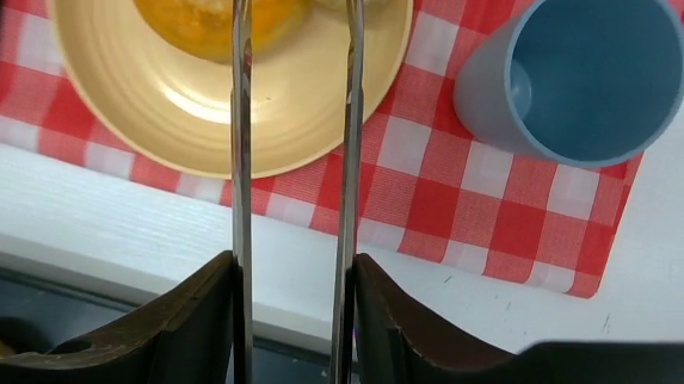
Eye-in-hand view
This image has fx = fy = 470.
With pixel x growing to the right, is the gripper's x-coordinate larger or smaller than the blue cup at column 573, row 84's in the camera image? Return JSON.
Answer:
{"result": "smaller"}
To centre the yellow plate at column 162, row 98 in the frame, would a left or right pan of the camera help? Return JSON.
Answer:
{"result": "left"}
